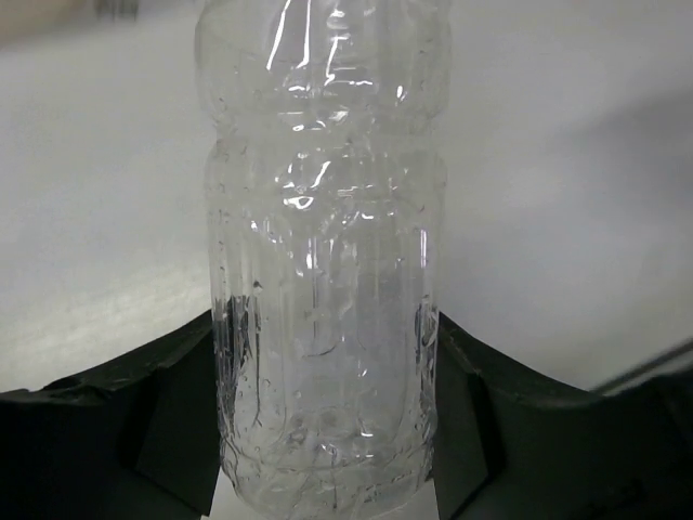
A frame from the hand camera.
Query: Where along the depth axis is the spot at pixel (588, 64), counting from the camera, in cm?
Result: Depth: 34.1 cm.
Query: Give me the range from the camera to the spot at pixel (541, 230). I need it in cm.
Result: The depth is 32.5 cm.
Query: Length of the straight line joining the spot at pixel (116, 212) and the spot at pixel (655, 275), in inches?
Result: It's about 16.0 in.
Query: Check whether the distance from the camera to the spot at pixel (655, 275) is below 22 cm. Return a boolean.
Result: false
